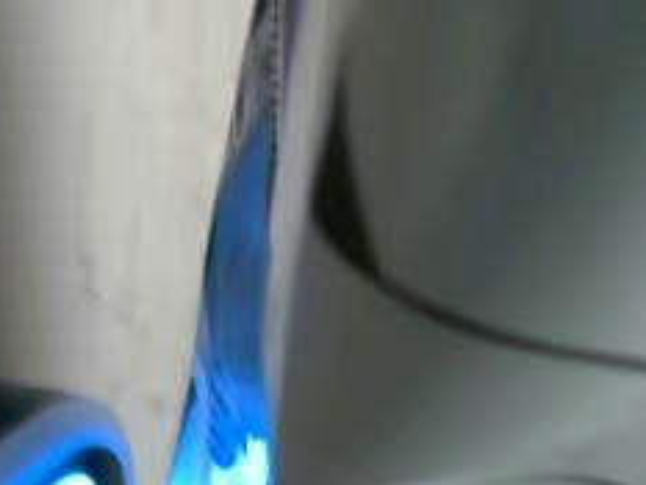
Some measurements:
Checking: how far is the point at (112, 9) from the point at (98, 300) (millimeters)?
About 72 mm.
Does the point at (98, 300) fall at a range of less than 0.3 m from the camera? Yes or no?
Yes.
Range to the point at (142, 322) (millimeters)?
About 229 mm.
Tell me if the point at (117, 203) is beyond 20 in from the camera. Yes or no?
No.
